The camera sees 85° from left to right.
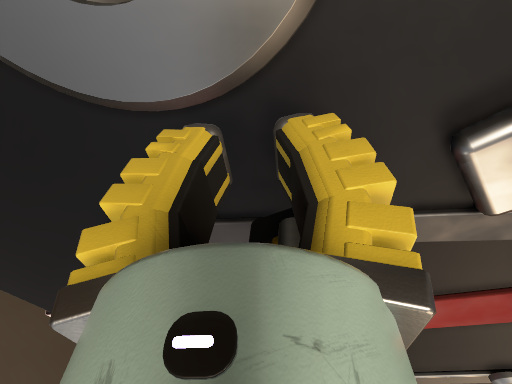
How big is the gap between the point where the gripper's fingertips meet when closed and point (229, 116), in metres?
0.083

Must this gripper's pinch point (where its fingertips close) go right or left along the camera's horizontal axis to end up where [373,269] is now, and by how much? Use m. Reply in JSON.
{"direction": "right", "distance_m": 0.026}

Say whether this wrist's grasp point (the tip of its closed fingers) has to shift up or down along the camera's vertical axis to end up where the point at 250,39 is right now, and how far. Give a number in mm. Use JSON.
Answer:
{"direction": "up", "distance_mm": 66}

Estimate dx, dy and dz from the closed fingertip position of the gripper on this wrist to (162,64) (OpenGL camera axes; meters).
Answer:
(-0.050, 0.059, -0.036)

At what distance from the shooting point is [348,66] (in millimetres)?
160

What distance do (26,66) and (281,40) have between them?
14.7 centimetres

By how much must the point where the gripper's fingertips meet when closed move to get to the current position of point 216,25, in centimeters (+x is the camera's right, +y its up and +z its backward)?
(-1.8, 7.1, -2.0)

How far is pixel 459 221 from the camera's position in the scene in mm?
227

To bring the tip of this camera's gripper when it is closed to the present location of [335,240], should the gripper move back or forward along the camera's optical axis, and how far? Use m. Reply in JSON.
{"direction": "back", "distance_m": 0.052}

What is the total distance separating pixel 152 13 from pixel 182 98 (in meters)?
0.045

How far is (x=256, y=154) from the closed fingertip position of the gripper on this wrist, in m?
0.092

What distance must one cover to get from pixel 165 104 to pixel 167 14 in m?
0.051

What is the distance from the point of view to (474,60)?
152 mm

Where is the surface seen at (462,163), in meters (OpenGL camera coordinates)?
(0.133, 0.018, -0.179)

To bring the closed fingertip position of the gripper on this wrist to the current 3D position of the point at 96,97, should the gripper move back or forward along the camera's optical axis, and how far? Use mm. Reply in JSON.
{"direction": "forward", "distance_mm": 54}

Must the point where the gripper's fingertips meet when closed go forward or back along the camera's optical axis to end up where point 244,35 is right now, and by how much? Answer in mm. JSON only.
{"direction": "forward", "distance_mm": 22}

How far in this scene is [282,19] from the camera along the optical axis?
0.134 m

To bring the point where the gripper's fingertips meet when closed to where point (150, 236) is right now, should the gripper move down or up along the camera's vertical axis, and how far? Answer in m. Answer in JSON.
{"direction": "down", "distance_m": 0.023}

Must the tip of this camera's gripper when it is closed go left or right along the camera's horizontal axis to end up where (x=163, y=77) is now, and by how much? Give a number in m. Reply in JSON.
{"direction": "left", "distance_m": 0.051}

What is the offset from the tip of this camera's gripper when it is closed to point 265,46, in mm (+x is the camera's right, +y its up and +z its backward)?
(7, 64, -26)
